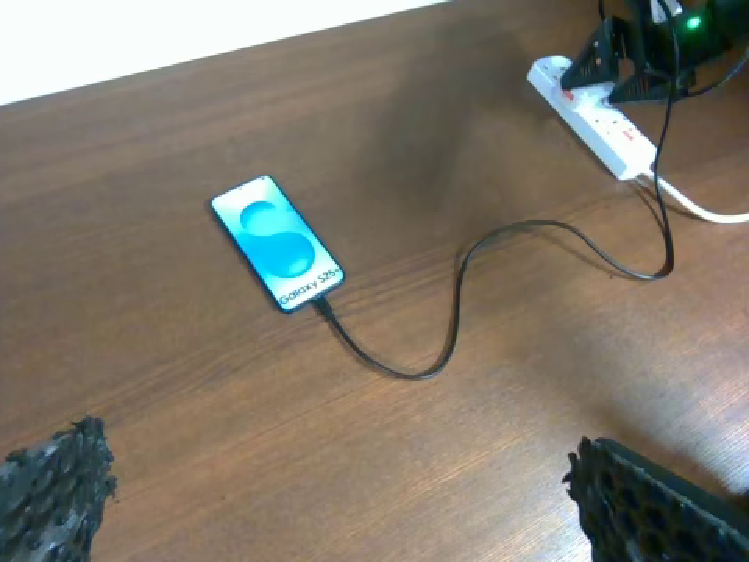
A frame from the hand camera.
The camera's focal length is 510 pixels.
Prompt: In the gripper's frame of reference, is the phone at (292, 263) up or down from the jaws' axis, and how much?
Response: 0.138 meters down

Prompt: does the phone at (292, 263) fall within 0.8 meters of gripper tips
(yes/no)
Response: yes

